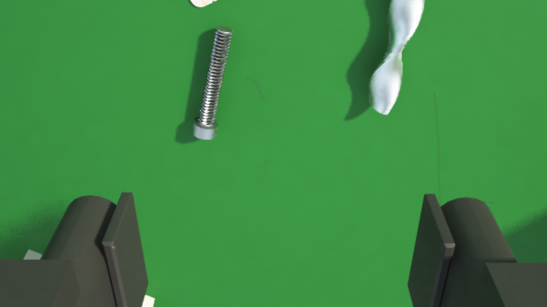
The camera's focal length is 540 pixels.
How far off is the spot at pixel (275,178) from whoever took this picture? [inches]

Close to 9 in.

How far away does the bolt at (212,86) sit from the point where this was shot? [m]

Approximately 0.19 m.

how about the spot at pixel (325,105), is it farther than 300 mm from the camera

no

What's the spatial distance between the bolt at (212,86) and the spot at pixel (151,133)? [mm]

I get 36 mm.

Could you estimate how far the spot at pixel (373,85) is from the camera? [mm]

Roughly 195 mm.

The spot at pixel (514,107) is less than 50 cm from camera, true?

yes

